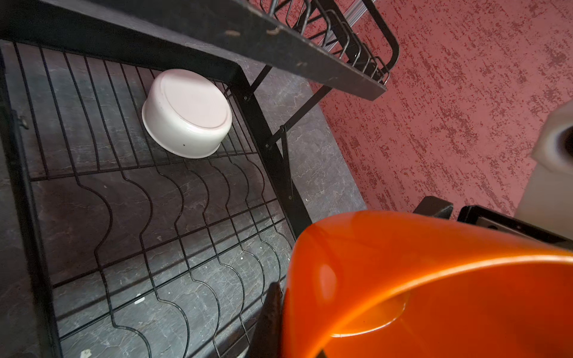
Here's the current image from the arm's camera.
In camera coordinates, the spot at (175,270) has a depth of 0.23 metres.
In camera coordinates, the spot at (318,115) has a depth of 0.68 metres.
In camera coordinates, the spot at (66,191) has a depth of 0.20 metres.
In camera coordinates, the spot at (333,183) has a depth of 0.56 metres.
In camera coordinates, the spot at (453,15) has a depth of 0.51 metres.
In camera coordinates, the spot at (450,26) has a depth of 0.51 metres.
